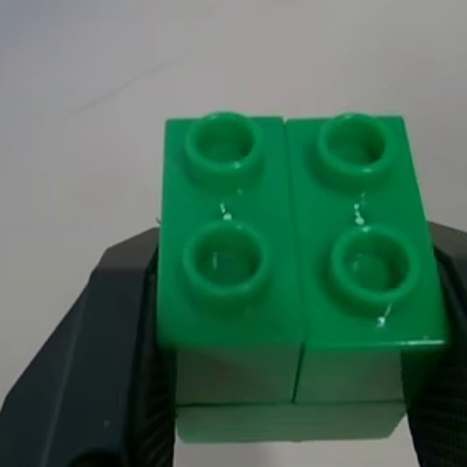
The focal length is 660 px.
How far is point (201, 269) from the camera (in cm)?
7.4
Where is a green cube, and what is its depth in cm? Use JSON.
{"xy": [231, 332], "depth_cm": 6.9}
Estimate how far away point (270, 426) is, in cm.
9.0
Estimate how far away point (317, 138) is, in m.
0.081
